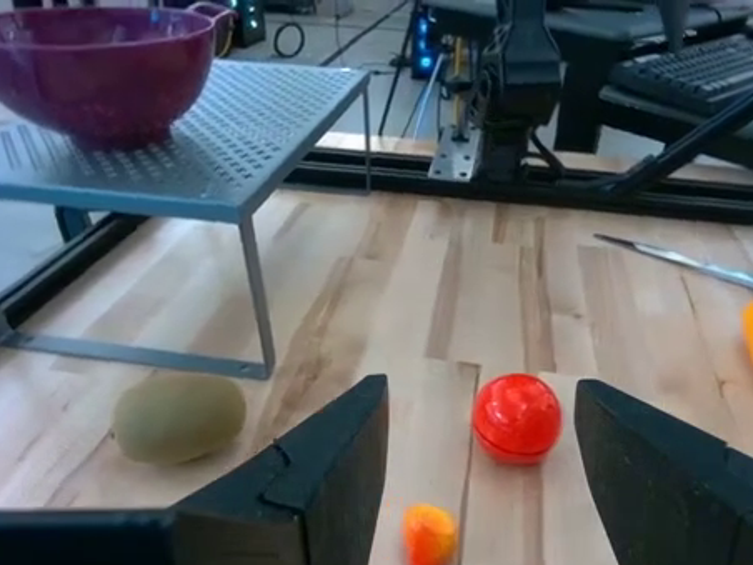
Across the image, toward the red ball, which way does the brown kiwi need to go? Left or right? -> Right.
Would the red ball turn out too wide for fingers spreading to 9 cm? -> No.
